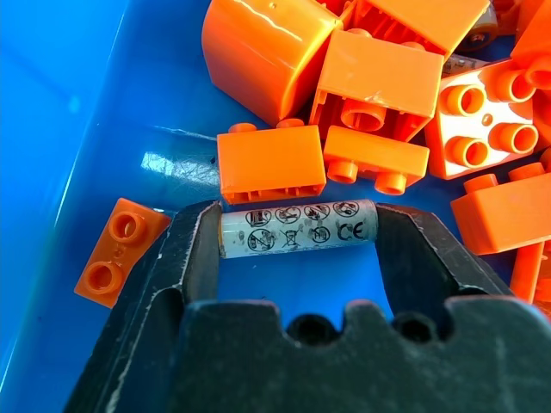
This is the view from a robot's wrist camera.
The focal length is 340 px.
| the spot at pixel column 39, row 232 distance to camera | 10 cm |
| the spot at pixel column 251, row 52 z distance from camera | 9 cm |
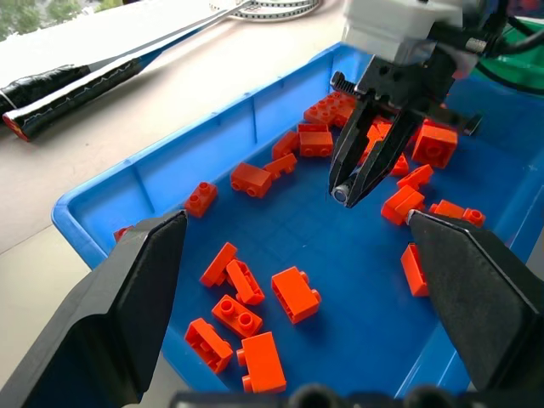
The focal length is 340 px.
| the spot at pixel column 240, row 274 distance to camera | 21 cm |
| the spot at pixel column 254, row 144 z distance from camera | 30 cm |
